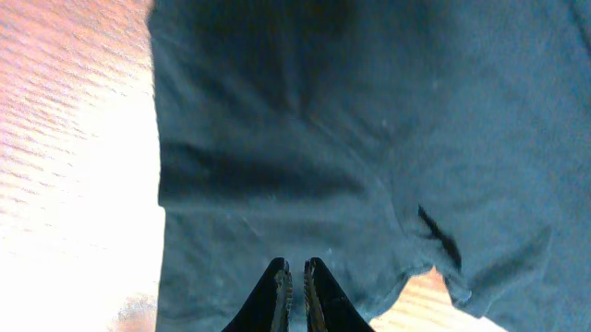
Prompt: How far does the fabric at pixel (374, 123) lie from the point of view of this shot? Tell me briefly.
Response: It's roughly 14.0 cm from the lens.

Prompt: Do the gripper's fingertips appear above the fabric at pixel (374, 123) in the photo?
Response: No.

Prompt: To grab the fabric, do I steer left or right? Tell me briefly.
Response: The answer is right.

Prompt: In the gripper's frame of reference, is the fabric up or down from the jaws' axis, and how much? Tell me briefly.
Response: 2.9 cm up.

